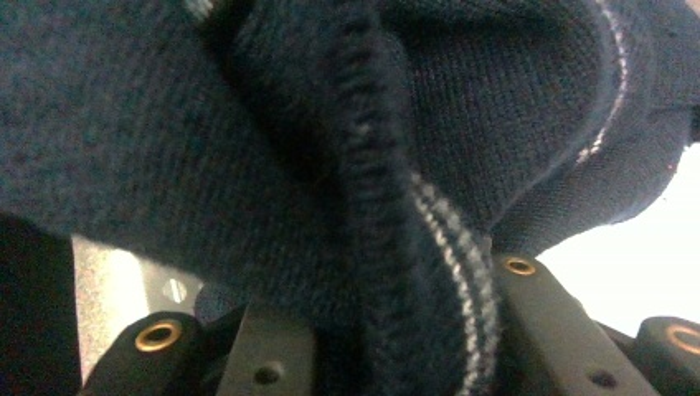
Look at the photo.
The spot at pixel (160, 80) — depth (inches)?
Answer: 2.3
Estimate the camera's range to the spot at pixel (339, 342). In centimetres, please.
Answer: 6.5
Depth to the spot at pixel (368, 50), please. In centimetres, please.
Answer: 6.0
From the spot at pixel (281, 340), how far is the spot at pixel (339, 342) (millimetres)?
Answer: 11
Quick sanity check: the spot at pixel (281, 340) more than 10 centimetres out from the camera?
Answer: no
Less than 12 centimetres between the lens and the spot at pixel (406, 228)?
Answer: yes
